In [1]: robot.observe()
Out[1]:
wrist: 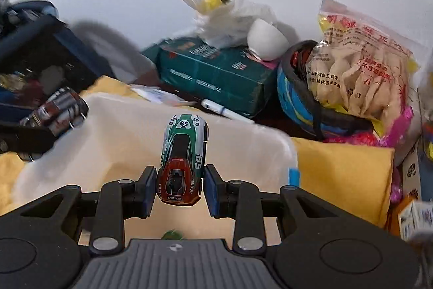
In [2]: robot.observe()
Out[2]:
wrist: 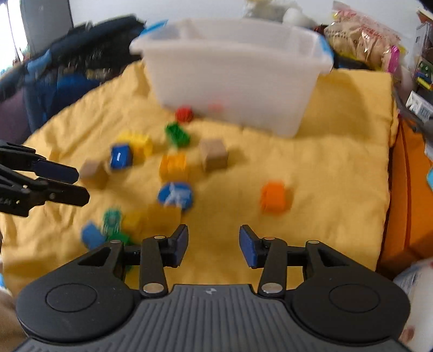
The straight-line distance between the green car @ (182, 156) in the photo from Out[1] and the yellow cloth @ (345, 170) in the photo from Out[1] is 305 mm.
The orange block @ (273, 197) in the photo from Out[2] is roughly 27 mm across.
